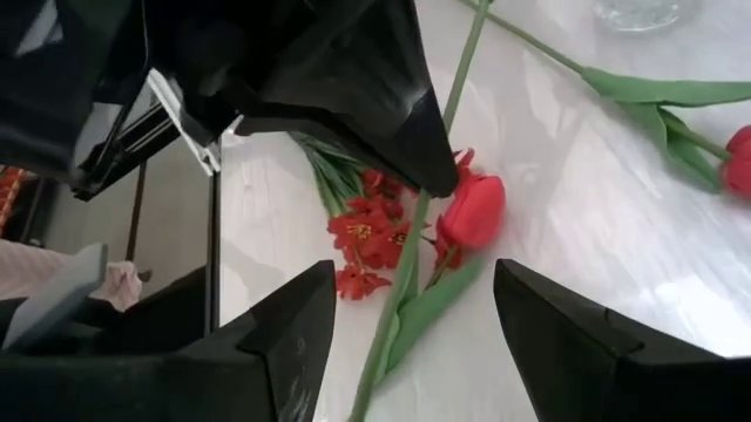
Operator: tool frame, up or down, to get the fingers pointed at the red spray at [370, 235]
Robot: down
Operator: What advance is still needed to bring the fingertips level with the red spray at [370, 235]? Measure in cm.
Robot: 11.3cm
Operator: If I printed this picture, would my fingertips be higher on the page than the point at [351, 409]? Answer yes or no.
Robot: yes
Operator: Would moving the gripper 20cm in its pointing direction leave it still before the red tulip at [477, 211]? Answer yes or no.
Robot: no
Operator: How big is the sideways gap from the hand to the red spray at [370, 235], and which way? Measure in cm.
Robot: left 1.7cm
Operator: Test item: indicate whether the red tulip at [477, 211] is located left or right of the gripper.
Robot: right
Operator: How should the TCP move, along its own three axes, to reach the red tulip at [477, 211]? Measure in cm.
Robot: right 4.5cm, down 2.1cm, forward 11.0cm
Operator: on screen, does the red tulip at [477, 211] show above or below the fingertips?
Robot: above
